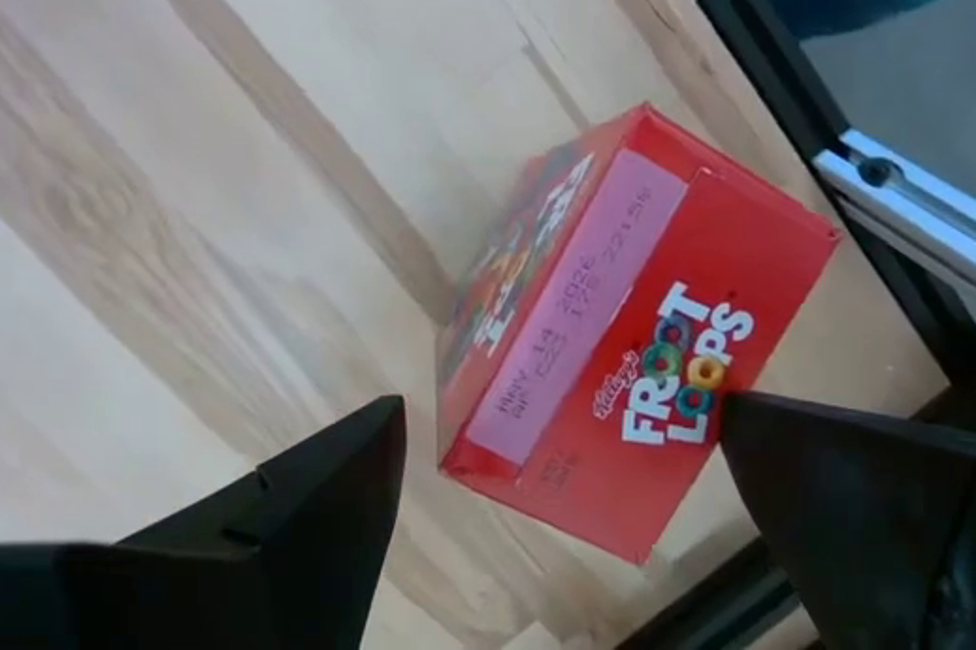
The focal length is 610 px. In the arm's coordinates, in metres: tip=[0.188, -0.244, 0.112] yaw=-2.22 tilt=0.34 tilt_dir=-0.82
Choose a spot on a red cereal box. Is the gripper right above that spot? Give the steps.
Red cereal box: at (634, 349)
Where the gripper would land: (563, 422)
Gap right in the image ≈ 0.011 m
Gap up in the image ≈ 0.014 m
Image right, in the arm's axes = (cos(yaw), sin(yaw)) = (cos(-2.22), sin(-2.22)) = (-0.605, -0.797)
Image up, in the arm's axes = (-sin(yaw), cos(yaw)) = (0.797, -0.605)
Move = gap right × image right + gap up × image up = 0.011 × (-0.605, -0.797) + 0.014 × (0.797, -0.605) = (0.005, -0.017) m
New position = tip + move = (0.188, -0.244) + (0.005, -0.017) = (0.193, -0.261) m
Distance to move = √(0.005² + (-0.017)²) = 0.018 m
Lined up (within 0.02 m)? 0.018 < 0.02, so yes
